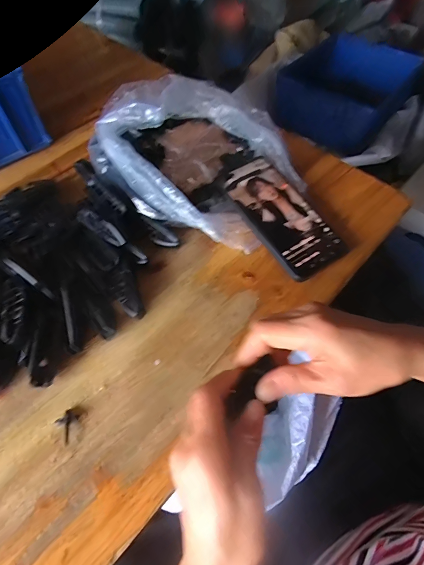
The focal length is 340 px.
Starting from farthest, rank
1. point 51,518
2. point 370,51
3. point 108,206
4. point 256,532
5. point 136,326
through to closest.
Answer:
point 370,51 > point 108,206 > point 136,326 > point 51,518 > point 256,532

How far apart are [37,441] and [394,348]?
0.960 ft

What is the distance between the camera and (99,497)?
0.878 feet

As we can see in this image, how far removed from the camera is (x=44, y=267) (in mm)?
355

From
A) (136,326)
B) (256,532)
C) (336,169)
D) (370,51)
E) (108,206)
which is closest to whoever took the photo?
(256,532)

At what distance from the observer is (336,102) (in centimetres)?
79.4

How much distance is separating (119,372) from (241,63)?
4.114 feet

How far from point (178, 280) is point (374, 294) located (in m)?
0.53

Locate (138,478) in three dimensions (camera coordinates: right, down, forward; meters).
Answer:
(-0.060, 0.159, 0.275)

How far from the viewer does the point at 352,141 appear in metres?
0.82

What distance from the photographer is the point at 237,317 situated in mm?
348

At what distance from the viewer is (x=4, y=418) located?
29.9 cm

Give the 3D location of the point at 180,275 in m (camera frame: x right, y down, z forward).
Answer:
(-0.034, -0.008, 0.376)

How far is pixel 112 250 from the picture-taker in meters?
0.36

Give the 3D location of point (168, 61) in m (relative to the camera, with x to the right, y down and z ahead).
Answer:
(-0.122, -0.627, 0.963)

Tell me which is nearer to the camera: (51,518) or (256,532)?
(256,532)

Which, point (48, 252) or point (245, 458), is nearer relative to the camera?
point (245, 458)

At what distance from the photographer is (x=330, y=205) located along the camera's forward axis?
441 millimetres

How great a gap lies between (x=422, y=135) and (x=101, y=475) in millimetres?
943

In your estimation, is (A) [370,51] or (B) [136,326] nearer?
(B) [136,326]

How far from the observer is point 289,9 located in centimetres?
148.8

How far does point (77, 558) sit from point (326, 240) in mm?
363

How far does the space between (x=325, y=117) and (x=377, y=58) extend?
36.8 cm
